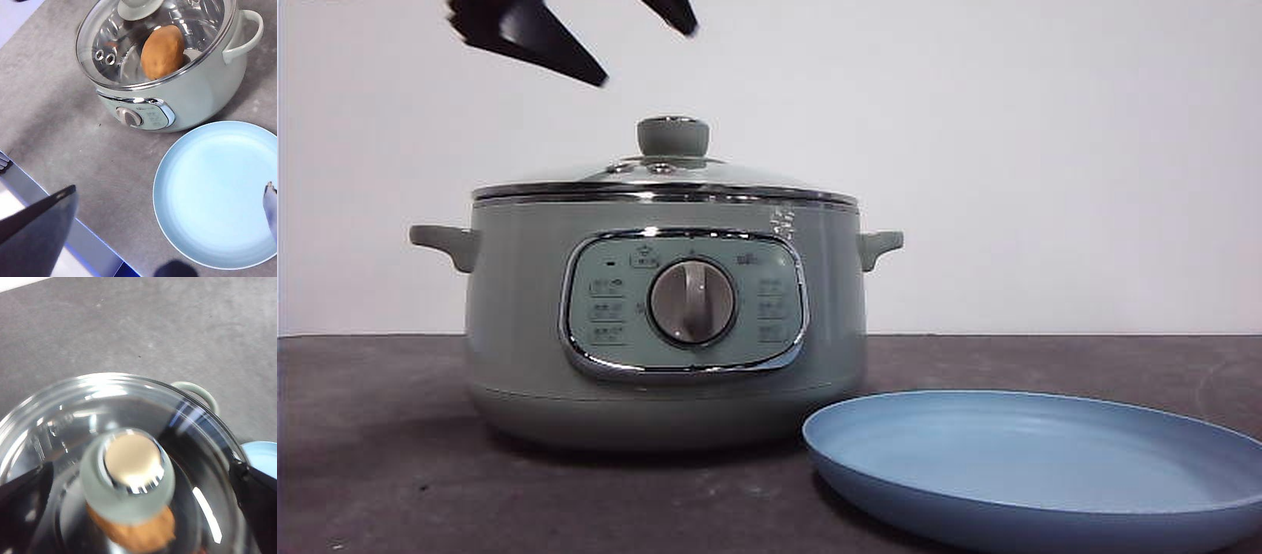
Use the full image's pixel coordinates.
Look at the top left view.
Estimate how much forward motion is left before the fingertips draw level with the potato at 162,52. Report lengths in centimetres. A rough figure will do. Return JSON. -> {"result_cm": 30}
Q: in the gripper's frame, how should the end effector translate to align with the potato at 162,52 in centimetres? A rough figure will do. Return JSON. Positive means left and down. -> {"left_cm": 1, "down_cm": -5}
